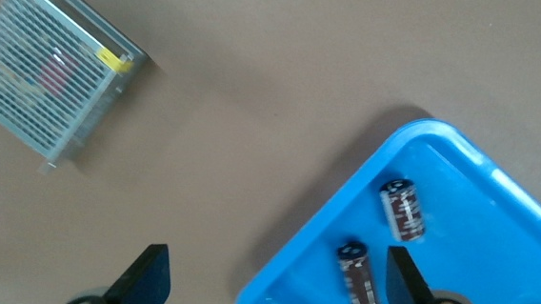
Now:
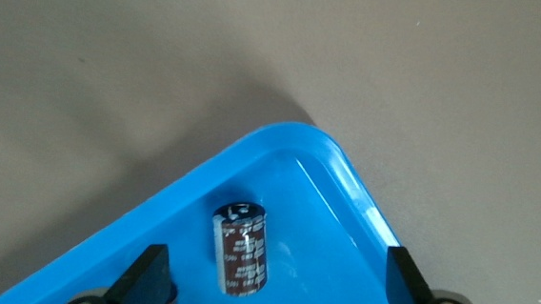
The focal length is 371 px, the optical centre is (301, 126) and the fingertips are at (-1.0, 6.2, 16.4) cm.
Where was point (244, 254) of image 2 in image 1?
[406, 212]
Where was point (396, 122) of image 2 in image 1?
[492, 98]
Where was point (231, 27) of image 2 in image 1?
[360, 68]
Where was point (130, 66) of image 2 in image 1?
[303, 111]
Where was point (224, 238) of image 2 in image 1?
[391, 204]
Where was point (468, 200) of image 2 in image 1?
out of view
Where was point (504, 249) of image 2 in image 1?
out of view
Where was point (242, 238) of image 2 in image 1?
[402, 202]
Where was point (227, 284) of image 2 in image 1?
[400, 234]
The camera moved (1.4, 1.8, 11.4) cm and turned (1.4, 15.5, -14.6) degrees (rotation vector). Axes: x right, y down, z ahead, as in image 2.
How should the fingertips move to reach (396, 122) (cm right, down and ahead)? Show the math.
Same point in image 1: (492, 98)
Lens distortion: small
Without the rotation = (492, 98) rotated by (-1.4, -15.5, 14.6) degrees = (379, 142)
Parallax in y = 142 − 122 = 20 px
Pixels from centre = 142 − 126 = 16 px
Depth = (focal length × move down − pixels from centre × move ahead) ÷ parallax = (371 × 1.8 − 16 × 11.4) ÷ 20 = (667.8 − 182.4) ÷ 20 = 485.4 ÷ 20 = 24.3 cm
Right of the camera = (x − centre x) × depth ÷ focal length = (396 − 301) × 24.3 ÷ 371 = 6.2 cm
Down from the camera = (y − centre y) × depth ÷ focal length = (122 − 126) × 24.3 ÷ 371 = -0.3 cm
From the fingertips = (right, down, depth) − fingertips = (6.2, -0.3, 24.3) − (-1.0, 6.2, 16.4) = (7.2, -6.5, 7.9) cm
Is that point where the fingertips would close? no
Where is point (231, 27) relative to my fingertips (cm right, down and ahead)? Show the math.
Same point in image 1: (360, 68)
Lens distortion: small
Without the rotation = (360, 68) rotated by (-1.4, -15.5, 14.6) degrees = (271, 82)
Parallax in y = 82 − 27 = 55 px
Pixels from centre = 82 − 126 = -44 px
Depth = (focal length × move down − pixels from centre × move ahead) ÷ parallax = (371 × 1.8 − (-44) × 11.4) ÷ 55 = (667.8 − (-501.6)) ÷ 55 = 1169.4 ÷ 55 = 21.3 cm
Right of the camera = (x − centre x) × depth ÷ focal length = (231 − 301) × 21.3 ÷ 371 = -4.0 cm
Down from the camera = (y − centre y) × depth ÷ focal length = (27 − 126) × 21.3 ÷ 371 = -5.7 cm
From the fingertips = (right, down, depth) − fingertips = (-4.0, -5.7, 21.3) − (-1.0, 6.2, 16.4) = (-3.0, -11.9, 4.9) cm
Is that point where the fingertips would close? no
